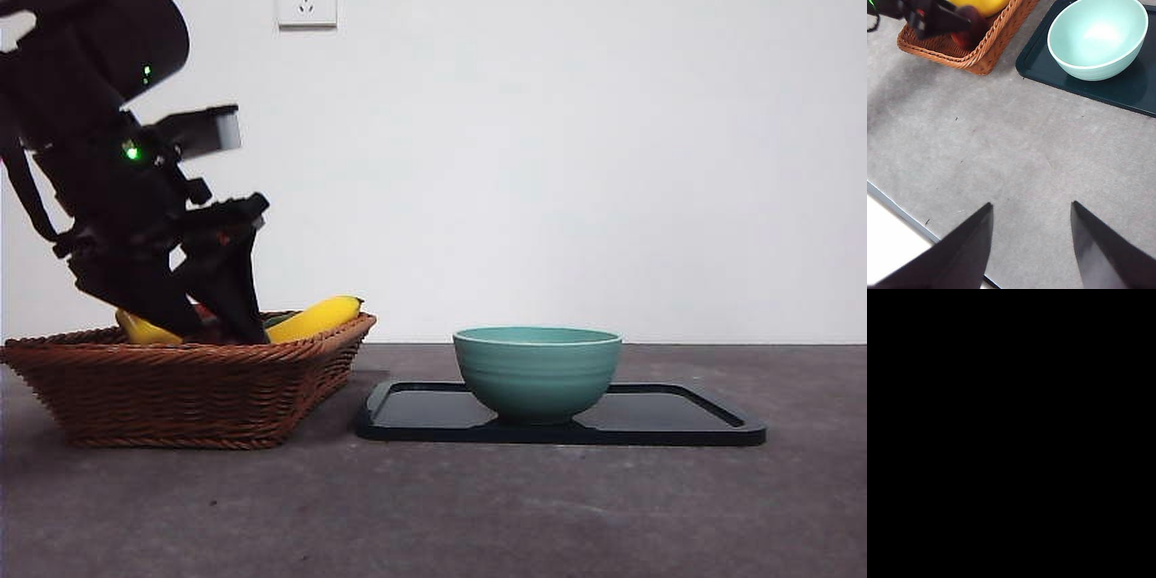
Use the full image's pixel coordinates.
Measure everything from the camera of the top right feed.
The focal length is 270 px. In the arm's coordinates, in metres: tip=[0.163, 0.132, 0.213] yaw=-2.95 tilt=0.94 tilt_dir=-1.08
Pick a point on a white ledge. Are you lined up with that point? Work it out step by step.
White ledge: at (867, 238)
Spot straight below the gripper: (1101, 261)
Gap right in the picture ≈ -0.321 m
Gap up in the picture ≈ 0.040 m
Picture right, in the arm's axes = (cos(yaw), sin(yaw)) = (cos(-2.95), sin(-2.95)) = (-0.982, -0.190)
Picture up, in the arm's axes = (-sin(yaw), cos(yaw)) = (0.190, -0.982)
Move = gap right × picture right + gap up × picture up = -0.321 × (-0.982, -0.190) + 0.040 × (0.190, -0.982) = (0.323, 0.022) m
Goal = tip + move = (0.163, 0.132) + (0.323, 0.022) = (0.486, 0.154) m
Distance to move = √(0.323² + 0.022²) = 0.324 m
Lined up (within 0.02 m)? 0.324 ≥ 0.02, so no
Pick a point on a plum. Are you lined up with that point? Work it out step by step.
Plum: at (968, 36)
Spot straight below the gripper: (1101, 261)
Gap right in the picture ≈ -0.155 m
Gap up in the picture ≈ 0.320 m
Picture right, in the arm's axes = (cos(yaw), sin(yaw)) = (cos(-2.95), sin(-2.95)) = (-0.982, -0.190)
Picture up, in the arm's axes = (-sin(yaw), cos(yaw)) = (0.190, -0.982)
Move = gap right × picture right + gap up × picture up = -0.155 × (-0.982, -0.190) + 0.320 × (0.190, -0.982) = (0.213, -0.285) m
Goal = tip + move = (0.163, 0.132) + (0.213, -0.285) = (0.376, -0.153) m
Distance to move = √(0.213² + (-0.285)²) = 0.356 m
Lined up (within 0.02 m)? 0.356 ≥ 0.02, so no
